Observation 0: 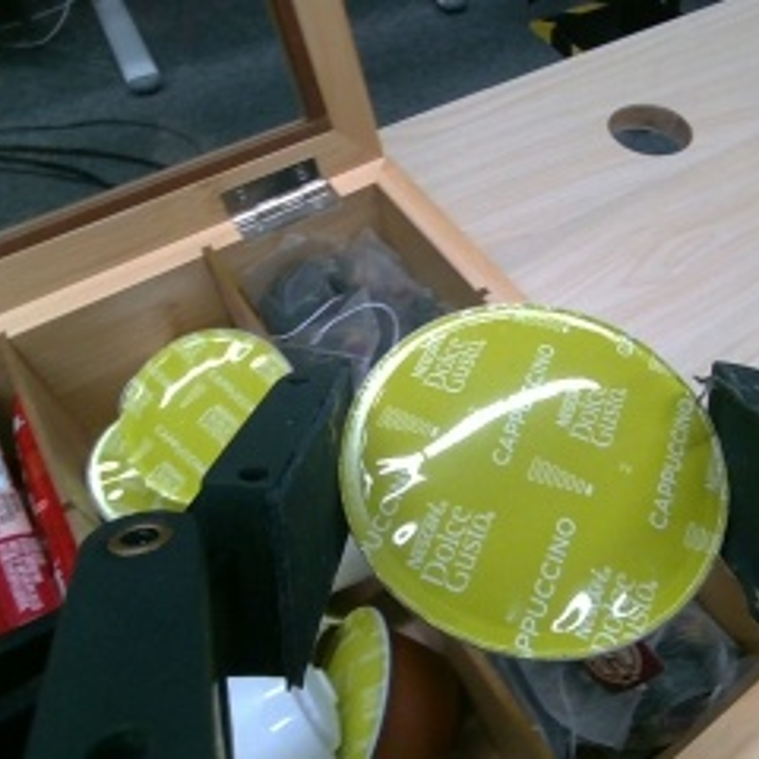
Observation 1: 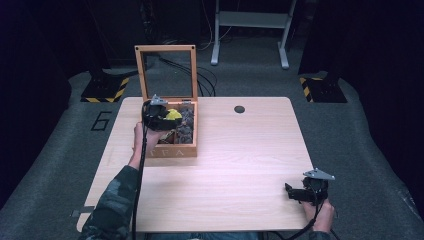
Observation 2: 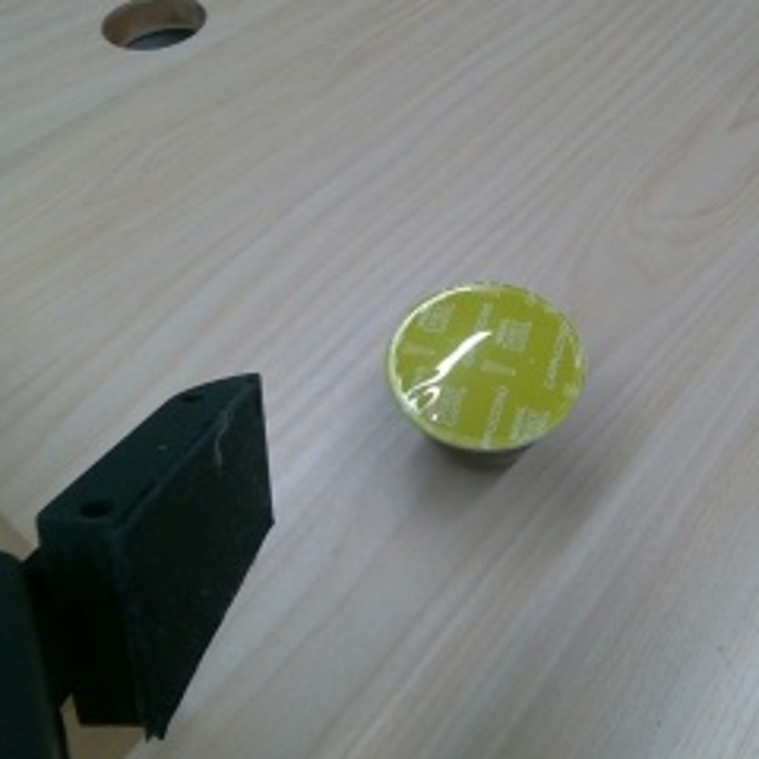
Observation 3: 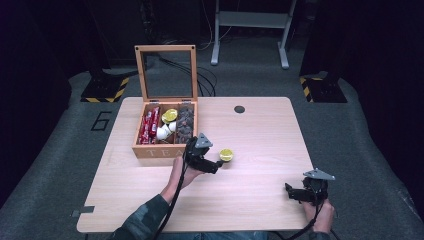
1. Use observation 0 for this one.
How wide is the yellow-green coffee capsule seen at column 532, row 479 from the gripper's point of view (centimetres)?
4.6 cm.
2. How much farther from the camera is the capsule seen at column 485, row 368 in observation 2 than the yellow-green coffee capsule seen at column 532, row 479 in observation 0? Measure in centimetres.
10.4 cm.
